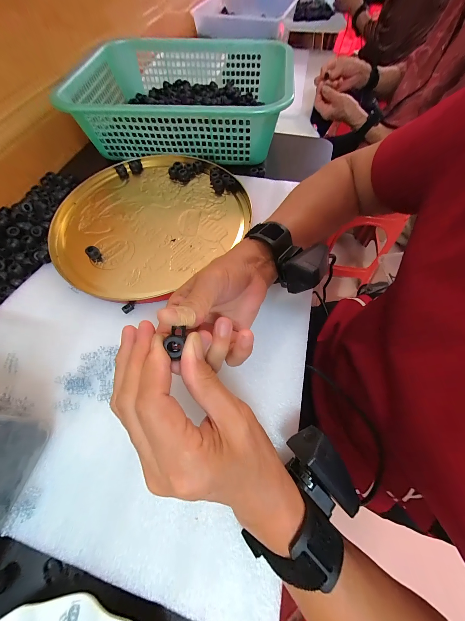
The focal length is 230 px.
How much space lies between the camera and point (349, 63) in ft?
2.151

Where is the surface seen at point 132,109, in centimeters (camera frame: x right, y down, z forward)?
(-15.1, -30.4, 34.5)

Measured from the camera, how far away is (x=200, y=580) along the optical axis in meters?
0.175

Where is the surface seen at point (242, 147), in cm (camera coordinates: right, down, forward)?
(1.7, -28.1, 39.4)

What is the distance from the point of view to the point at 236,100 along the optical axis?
20.19 inches

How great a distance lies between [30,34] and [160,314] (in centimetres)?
61.4

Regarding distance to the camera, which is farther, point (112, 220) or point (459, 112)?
point (112, 220)

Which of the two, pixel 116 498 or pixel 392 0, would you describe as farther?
pixel 392 0

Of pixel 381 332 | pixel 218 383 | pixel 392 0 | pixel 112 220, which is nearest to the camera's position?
pixel 218 383

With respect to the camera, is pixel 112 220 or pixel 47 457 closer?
pixel 47 457

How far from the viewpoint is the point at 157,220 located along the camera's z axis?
0.356 metres

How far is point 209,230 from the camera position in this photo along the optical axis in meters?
0.344

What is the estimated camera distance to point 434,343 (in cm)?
18.5

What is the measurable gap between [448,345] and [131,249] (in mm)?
368

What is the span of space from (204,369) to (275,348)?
13.6 cm

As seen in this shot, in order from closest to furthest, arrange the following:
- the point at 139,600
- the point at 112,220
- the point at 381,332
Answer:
the point at 139,600, the point at 381,332, the point at 112,220

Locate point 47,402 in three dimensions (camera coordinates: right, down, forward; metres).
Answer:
(-0.193, 0.096, 0.238)

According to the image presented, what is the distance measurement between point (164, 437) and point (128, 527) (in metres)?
0.148

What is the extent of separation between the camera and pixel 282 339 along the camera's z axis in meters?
0.269

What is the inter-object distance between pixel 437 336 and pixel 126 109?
487 millimetres

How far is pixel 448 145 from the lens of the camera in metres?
0.195

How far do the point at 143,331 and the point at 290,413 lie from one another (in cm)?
16.8

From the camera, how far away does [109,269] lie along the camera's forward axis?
31.7 cm
